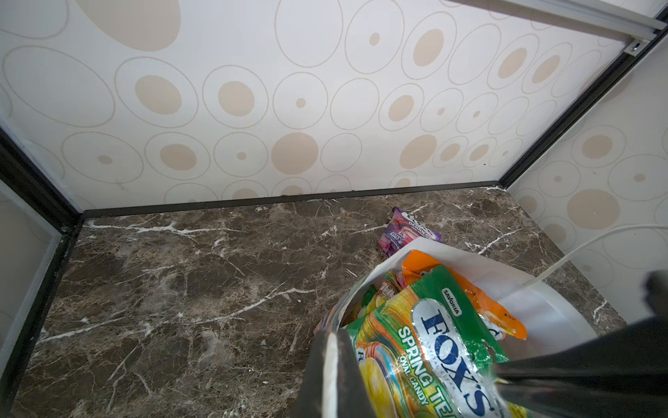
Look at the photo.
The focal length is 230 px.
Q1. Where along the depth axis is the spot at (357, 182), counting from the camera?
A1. about 64.7 cm

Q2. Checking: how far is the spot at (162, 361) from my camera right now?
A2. about 33.2 cm

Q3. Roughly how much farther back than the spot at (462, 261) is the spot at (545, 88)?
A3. about 34.7 cm

